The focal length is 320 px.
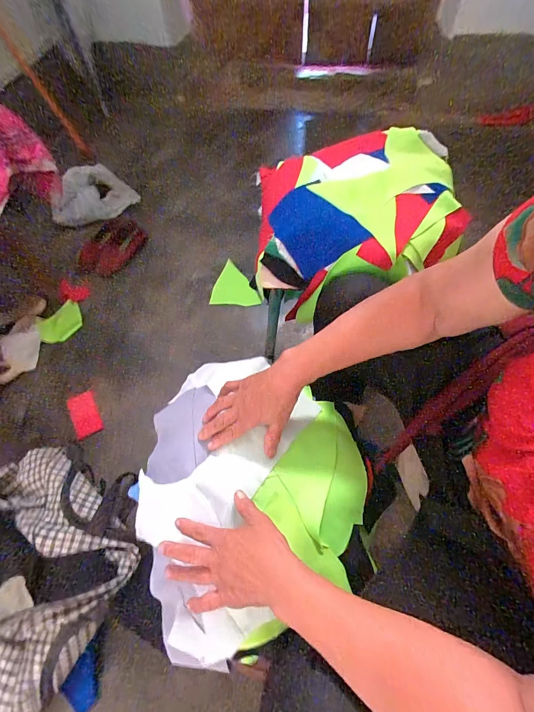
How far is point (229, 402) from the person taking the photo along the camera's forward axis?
1.525 feet

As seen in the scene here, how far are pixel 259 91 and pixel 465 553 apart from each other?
62.5 cm

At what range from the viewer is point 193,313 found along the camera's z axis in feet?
3.816

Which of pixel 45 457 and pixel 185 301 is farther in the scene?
pixel 185 301

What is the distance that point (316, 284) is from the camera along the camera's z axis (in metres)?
0.528

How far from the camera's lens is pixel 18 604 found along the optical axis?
0.638m

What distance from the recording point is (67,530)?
2.100 feet

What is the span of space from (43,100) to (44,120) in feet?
0.351

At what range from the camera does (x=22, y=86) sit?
3.674 ft

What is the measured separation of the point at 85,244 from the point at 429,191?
40.24 inches

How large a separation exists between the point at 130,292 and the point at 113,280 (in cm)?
7.6

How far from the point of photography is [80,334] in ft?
3.466

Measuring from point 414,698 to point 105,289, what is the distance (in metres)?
1.195

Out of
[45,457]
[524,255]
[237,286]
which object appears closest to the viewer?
[524,255]

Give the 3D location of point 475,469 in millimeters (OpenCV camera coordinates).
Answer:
(226, 123, 352)

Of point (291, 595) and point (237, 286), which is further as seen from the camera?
point (237, 286)

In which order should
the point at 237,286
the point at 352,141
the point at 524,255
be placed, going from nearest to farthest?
the point at 524,255, the point at 352,141, the point at 237,286

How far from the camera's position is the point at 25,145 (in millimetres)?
788

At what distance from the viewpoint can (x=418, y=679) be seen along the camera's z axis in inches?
9.88

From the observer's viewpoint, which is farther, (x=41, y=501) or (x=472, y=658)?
(x=41, y=501)

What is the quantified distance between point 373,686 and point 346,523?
18.5 cm

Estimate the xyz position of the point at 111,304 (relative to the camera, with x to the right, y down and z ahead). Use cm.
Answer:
(-52.7, -17.5, 110.1)

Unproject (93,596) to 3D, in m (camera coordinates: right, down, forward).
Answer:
(-0.309, 0.429, 0.580)
